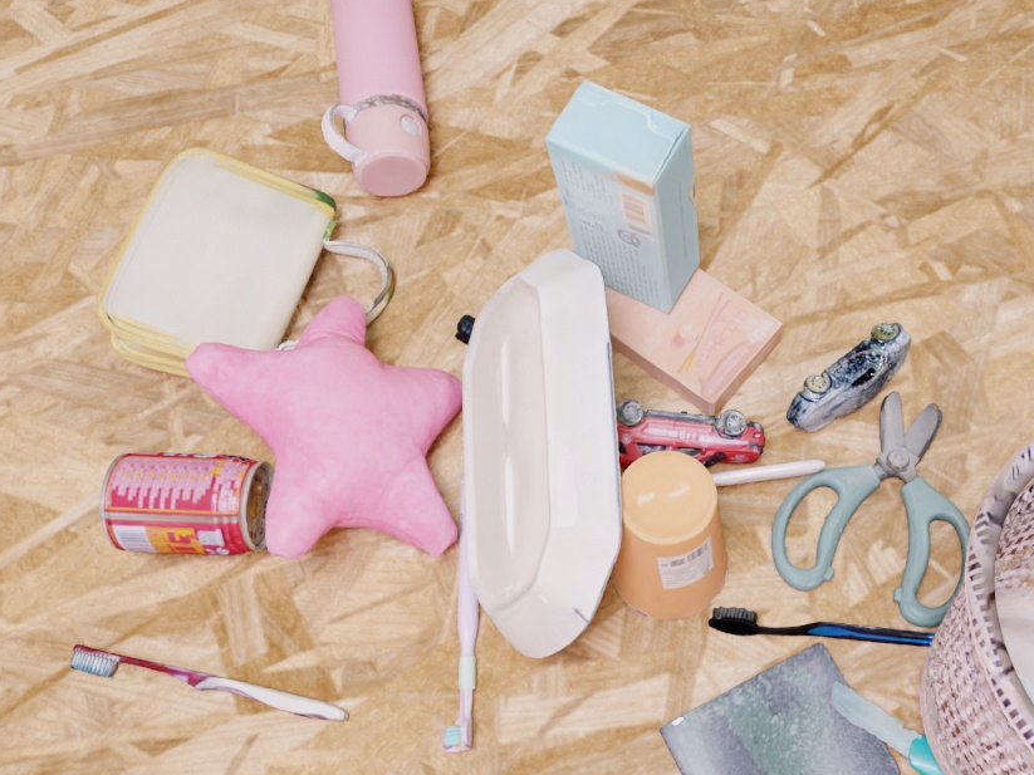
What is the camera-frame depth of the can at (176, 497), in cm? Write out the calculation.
Opposite edges: (100, 501), (265, 507)
Physical size across the line of sight ~ 10.9 cm
Size in pixels = sqrt((265 - 100)**2 + (507 - 501)**2) = 165 px
Focal length ~ 1150 px
Depth = focal length * physical size / size in pixels = 1150 * 10.9 / 165 = 76.0 cm
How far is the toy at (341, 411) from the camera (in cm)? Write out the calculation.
Opposite edges: (191, 378), (458, 378)
Physical size across the line of sight ~ 17.7 cm
Size in pixels = 458 - 191 = 267 px
Depth = focal length * physical size / size in pixels = 1150 * 17.7 / 267 = 76.2 cm
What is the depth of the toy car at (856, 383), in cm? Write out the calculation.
Opposite edges: (790, 424), (909, 334)
Physical size across the line of sight ~ 10.3 cm
Size in pixels = sqrt((909 - 790)**2 + (424 - 334)**2) = 149 px
Depth = focal length * physical size / size in pixels = 1150 * 10.3 / 149 = 79.5 cm
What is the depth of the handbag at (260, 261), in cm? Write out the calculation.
Opposite edges: (102, 289), (394, 287)
Physical size across the line of sight ~ 21.3 cm
Size in pixels = sqrt((394 - 102)**2 + (289 - 287)**2) = 292 px
Depth = focal length * physical size / size in pixels = 1150 * 21.3 / 292 = 83.9 cm
